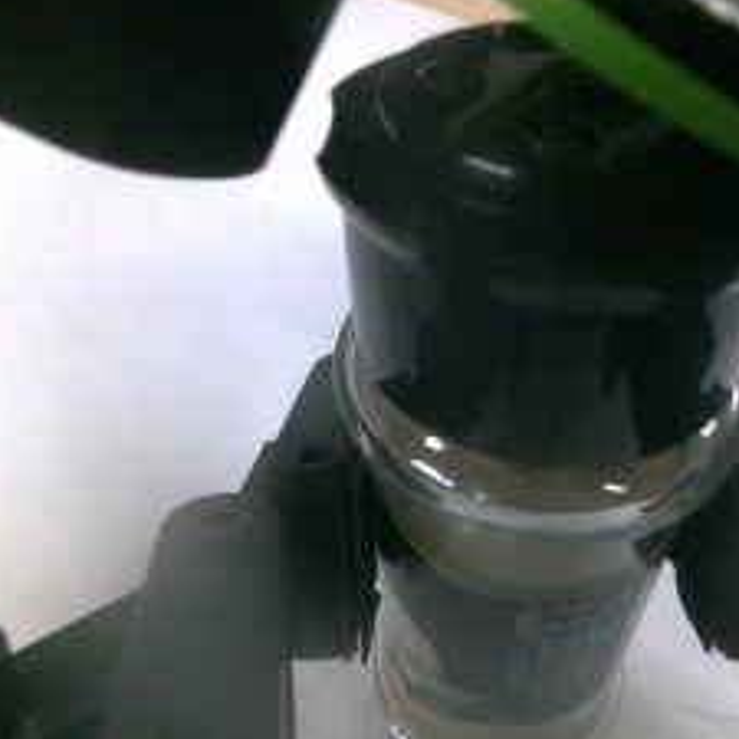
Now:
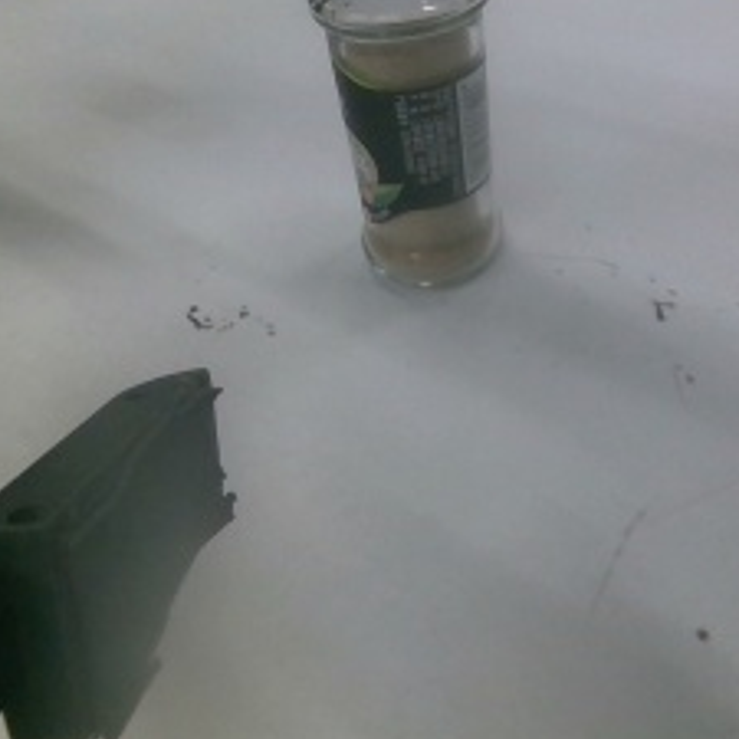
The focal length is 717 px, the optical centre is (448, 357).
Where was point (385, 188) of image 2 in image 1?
[455, 692]
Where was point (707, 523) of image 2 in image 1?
out of view
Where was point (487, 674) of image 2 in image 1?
out of view
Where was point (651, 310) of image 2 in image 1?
out of view
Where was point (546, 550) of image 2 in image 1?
out of view
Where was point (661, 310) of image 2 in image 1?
out of view
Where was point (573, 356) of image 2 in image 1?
out of view
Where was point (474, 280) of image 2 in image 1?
out of view
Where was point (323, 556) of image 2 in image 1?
out of view
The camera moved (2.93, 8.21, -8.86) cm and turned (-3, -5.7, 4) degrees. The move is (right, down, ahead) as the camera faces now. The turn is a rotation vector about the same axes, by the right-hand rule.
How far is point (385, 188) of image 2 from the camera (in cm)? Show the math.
In image 1: (455, 692)
Lens distortion: small
With the camera's turn undone = (455, 692) rotated by (3, 5.7, -4) degrees = (547, 646)
Shift in y = 646 - 188 = 458 px
Pixels from centre = 646 - 357 = 289 px
Depth = (focal length · move down - pixels from centre · move ahead) / shift = (717 · 8.21 - 289 · (-8.86)) / 458 = (5886.57 - (-2560.54)) / 458 = 8447.11 / 458 = 18.4 cm
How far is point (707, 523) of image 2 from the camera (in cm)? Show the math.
In image 1: out of view, so can't triangulate
Estimated depth ≈ 14.8 cm
